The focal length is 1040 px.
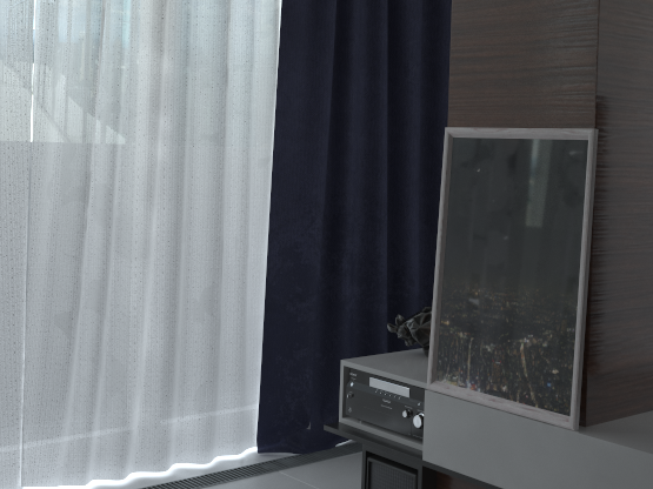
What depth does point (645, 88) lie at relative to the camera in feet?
8.18

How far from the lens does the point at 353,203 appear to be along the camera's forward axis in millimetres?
4089

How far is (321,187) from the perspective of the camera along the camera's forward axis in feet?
13.0

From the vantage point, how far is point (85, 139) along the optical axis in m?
3.38

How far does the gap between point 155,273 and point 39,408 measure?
22.4 inches

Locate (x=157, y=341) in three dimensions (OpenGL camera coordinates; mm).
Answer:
(-576, -328, -3673)

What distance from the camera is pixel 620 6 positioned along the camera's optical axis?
241cm

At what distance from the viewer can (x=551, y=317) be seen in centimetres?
248

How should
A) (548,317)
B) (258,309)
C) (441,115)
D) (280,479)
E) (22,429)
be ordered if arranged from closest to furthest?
(548,317), (22,429), (280,479), (258,309), (441,115)

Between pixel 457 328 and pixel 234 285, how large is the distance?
1303 millimetres

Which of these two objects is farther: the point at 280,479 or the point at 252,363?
the point at 252,363

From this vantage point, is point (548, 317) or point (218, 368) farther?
point (218, 368)

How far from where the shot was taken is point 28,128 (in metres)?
3.30

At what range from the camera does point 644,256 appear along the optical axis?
2542 mm

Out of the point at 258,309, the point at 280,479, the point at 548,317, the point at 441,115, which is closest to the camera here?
the point at 548,317

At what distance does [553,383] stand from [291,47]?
1.87 m

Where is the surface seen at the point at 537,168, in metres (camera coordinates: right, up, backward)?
(0.52, 0.18, -2.52)

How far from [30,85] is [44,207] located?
0.39 meters

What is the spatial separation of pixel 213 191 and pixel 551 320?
1.58m

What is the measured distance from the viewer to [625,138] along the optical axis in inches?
96.7

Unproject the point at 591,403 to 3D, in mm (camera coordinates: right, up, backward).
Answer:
(626, -376, -2456)

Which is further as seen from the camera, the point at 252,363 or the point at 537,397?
the point at 252,363

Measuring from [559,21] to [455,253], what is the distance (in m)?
0.67
